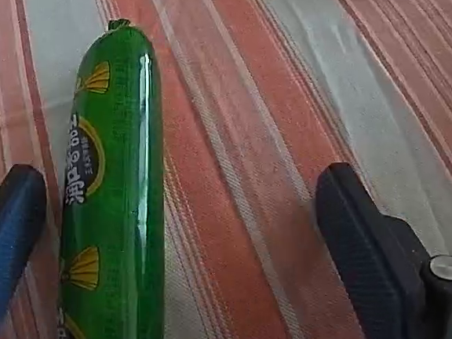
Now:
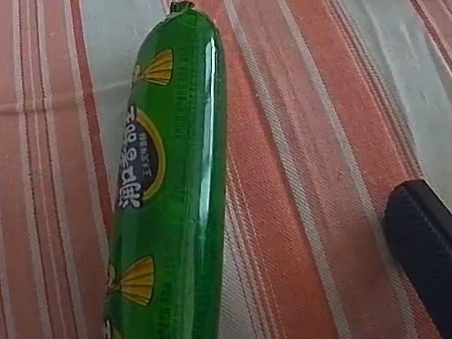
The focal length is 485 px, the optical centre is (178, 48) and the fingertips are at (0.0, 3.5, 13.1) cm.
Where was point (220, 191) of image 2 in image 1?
[158, 188]
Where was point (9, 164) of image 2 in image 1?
out of view
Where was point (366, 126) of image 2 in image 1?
[299, 122]
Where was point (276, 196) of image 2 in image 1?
[214, 191]
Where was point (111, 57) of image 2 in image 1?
[57, 77]
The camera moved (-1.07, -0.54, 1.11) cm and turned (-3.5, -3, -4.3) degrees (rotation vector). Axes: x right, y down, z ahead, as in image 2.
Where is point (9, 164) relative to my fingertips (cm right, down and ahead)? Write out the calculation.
Match in image 1: out of view, so can't triangulate
Depth ≈ 11.9 cm
Right of the camera ≈ -4.4 cm
Down from the camera ≈ 3.0 cm
Offset = (right, down, depth) − fingertips = (-4.4, 3.0, 11.9) − (0.0, 3.5, 13.1) = (-4.4, -0.5, -1.2) cm
Between the fingers? maybe
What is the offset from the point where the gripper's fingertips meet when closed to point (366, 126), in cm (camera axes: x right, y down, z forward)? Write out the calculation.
Match in image 1: (299, 122)
Lens distortion: too large to triangulate
Depth ≈ 12.4 cm
Right of the camera ≈ 5.1 cm
Down from the camera ≈ 2.1 cm
Offset = (right, down, depth) − fingertips = (5.1, 2.1, 12.4) − (0.0, 3.5, 13.1) = (5.1, -1.4, -0.7) cm
Between the fingers? no
